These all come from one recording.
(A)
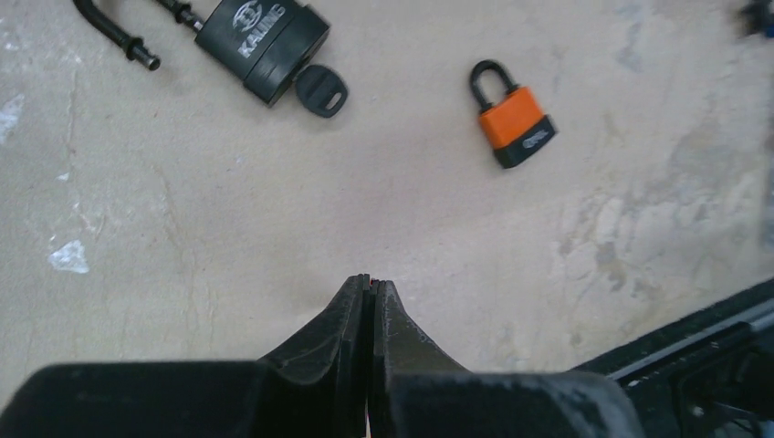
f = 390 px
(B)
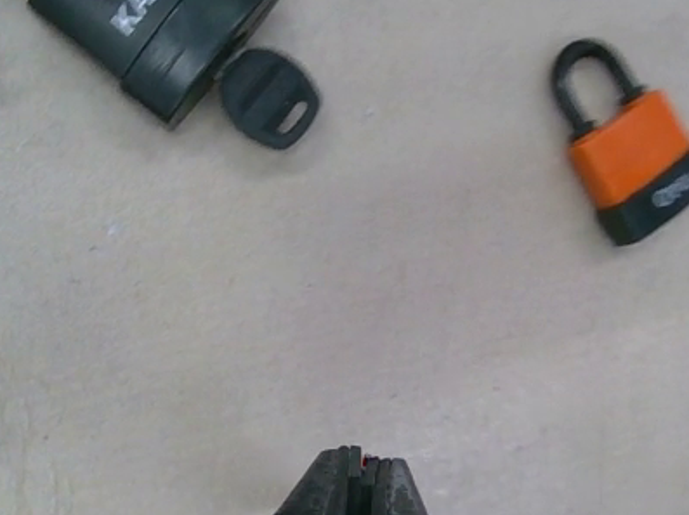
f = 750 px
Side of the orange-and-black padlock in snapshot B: right.
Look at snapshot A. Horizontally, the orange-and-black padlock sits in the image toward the right.
